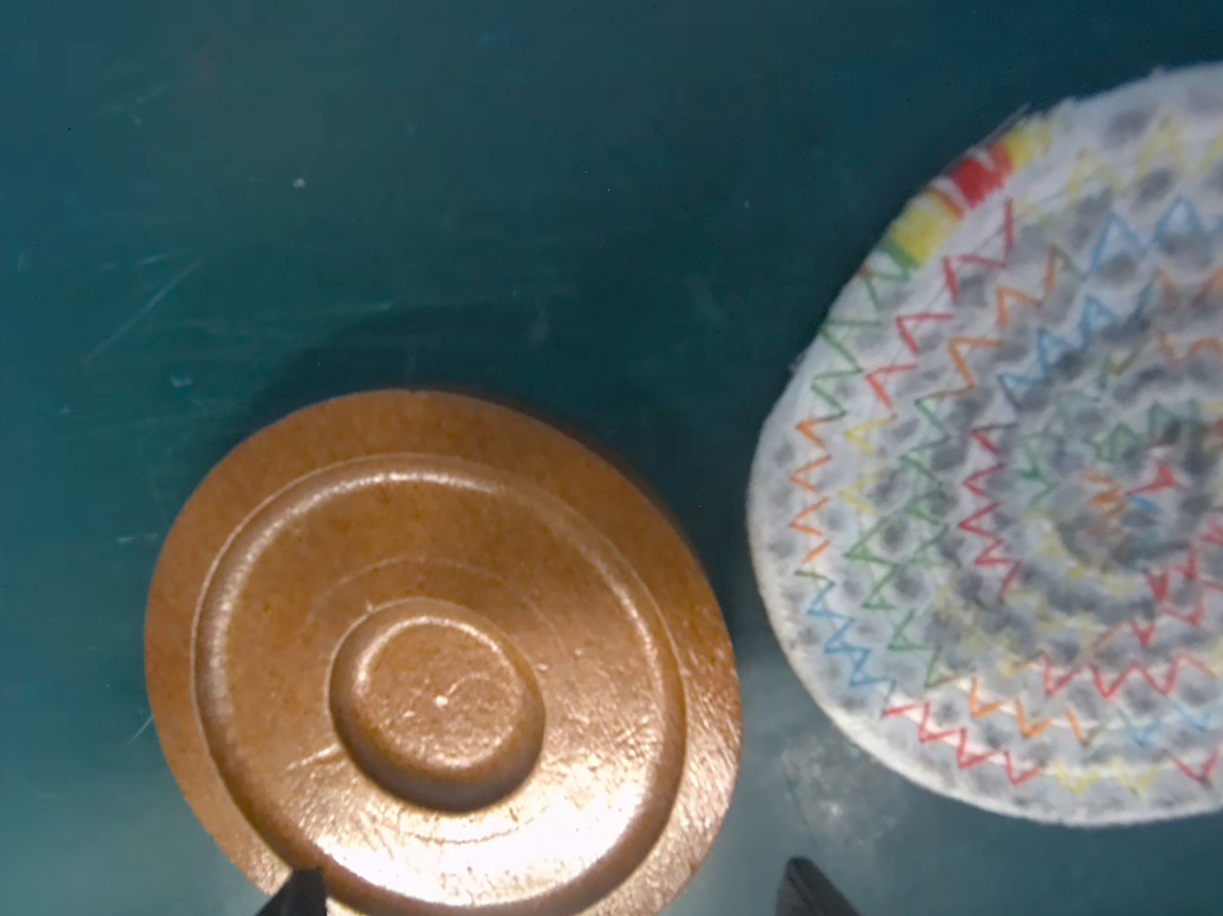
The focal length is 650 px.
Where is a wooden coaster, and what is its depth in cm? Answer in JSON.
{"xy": [439, 653], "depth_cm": 12.2}
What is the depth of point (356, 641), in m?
0.123
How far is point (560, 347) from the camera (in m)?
0.109
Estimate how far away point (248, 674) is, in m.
0.126
